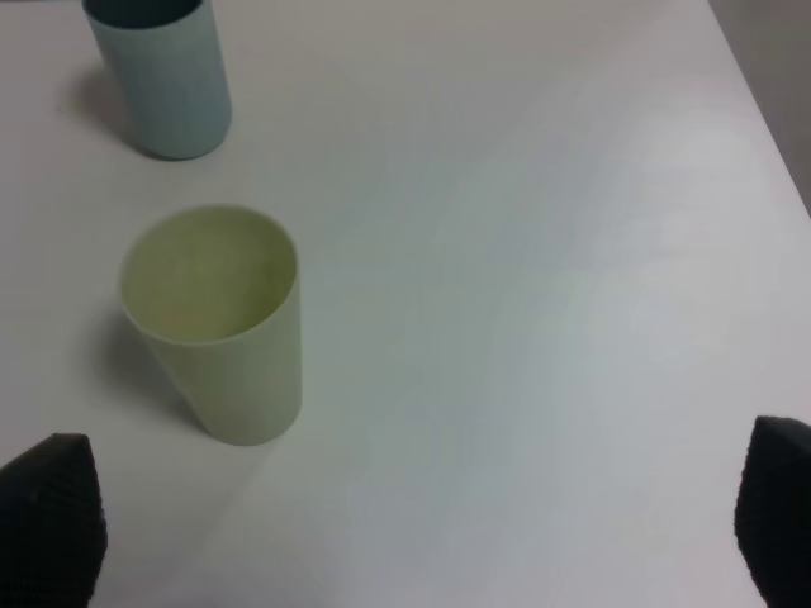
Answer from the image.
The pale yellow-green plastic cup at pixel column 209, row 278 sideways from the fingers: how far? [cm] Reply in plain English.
I'd say 8.9 cm left.

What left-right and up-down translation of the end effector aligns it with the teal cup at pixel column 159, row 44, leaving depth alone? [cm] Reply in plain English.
About 12.9 cm left and 4.0 cm up.

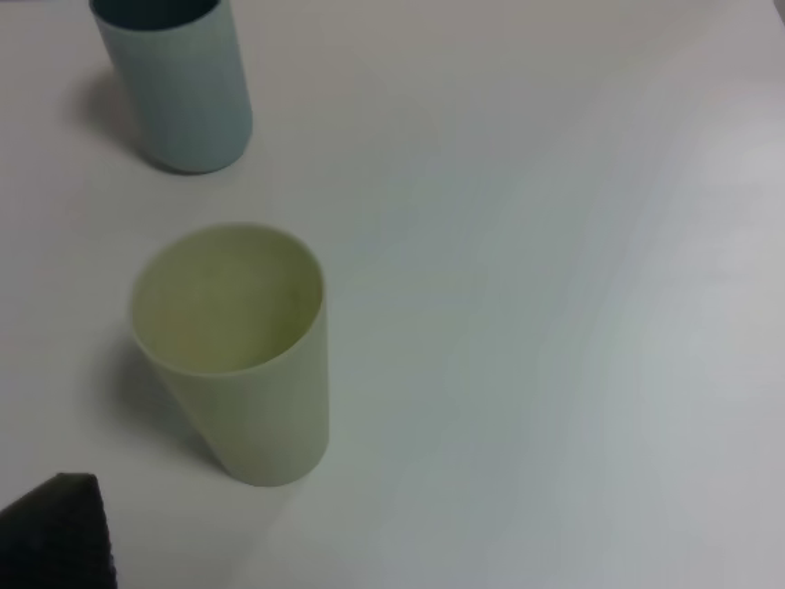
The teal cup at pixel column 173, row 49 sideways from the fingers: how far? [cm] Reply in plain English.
I'd say 12.9 cm left.

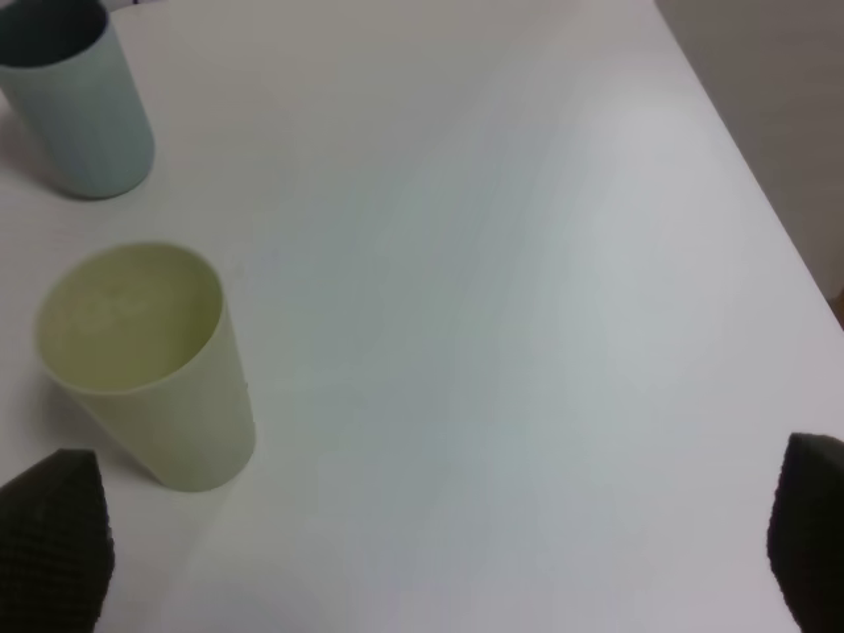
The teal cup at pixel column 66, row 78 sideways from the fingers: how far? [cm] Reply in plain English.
I'd say 17.9 cm left.

